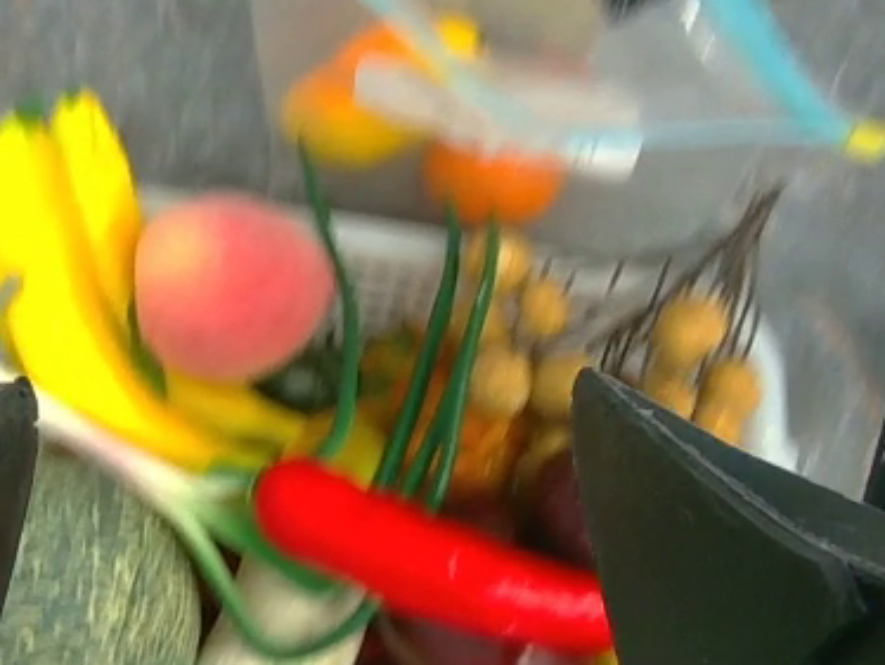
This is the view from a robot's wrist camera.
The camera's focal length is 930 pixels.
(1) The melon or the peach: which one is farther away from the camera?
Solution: the peach
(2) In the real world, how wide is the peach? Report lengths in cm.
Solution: 7.5 centimetres
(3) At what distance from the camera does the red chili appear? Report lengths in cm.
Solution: 28.0 centimetres
